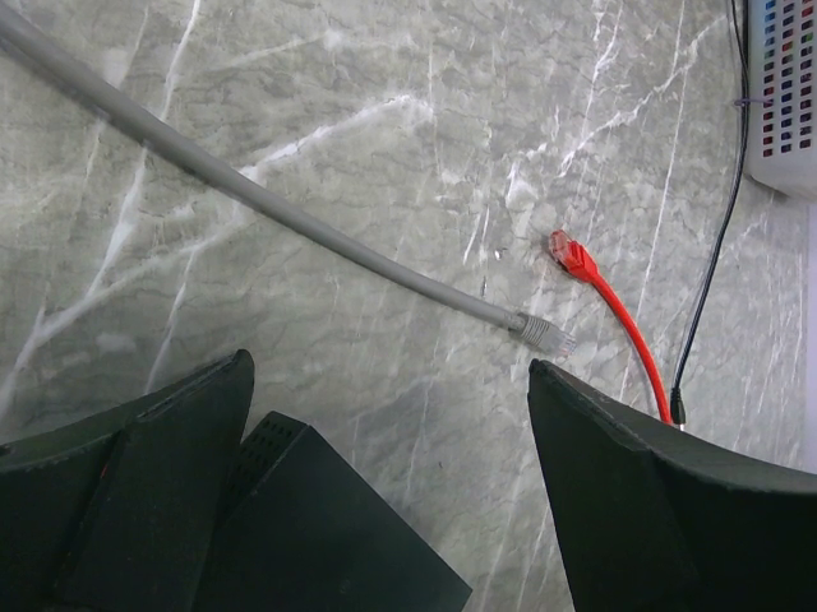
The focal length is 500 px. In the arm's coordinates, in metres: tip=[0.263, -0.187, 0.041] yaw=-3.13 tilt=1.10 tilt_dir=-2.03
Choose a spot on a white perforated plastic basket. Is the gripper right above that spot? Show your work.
White perforated plastic basket: at (781, 153)
Going straight down, the gripper lands at: (329, 362)
Error right in the picture ≈ 0.406 m
Error up in the picture ≈ 0.160 m
Picture right, in the arm's axes = (cos(yaw), sin(yaw)) = (cos(-3.13), sin(-3.13)) = (-1.000, -0.012)
Picture up, in the arm's axes = (-sin(yaw), cos(yaw)) = (0.012, -1.000)
Move = error right × picture right + error up × picture up = 0.406 × (-1.000, -0.012) + 0.160 × (0.012, -1.000) = (-0.404, -0.165) m
Target = tip + move = (0.263, -0.187) + (-0.404, -0.165) = (-0.141, -0.352) m
Length of the move = √((-0.404)² + (-0.165)²) = 0.436 m
Lined up (within 0.02 m)? 0.436 ≥ 0.02, so no
